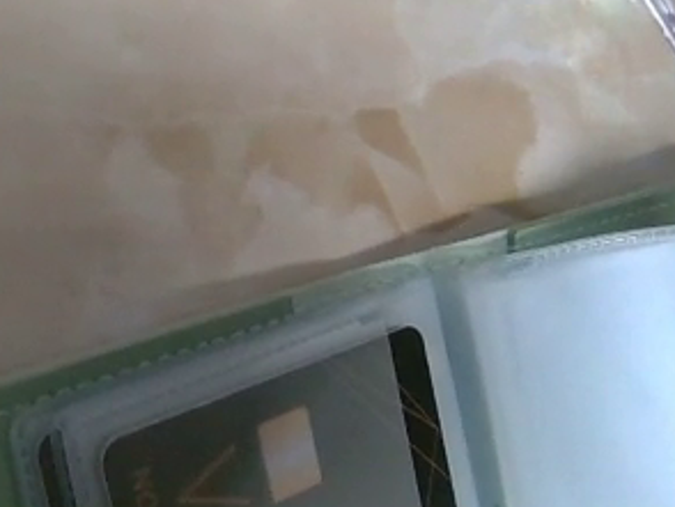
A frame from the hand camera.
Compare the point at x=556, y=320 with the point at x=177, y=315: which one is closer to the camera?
The point at x=177, y=315.
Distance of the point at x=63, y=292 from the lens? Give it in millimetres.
Approximately 114 millimetres.
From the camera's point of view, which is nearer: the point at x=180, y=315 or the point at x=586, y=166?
The point at x=180, y=315.
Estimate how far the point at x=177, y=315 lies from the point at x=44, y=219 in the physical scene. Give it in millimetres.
Approximately 23 millimetres.
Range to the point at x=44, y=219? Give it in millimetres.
Approximately 113 millimetres.
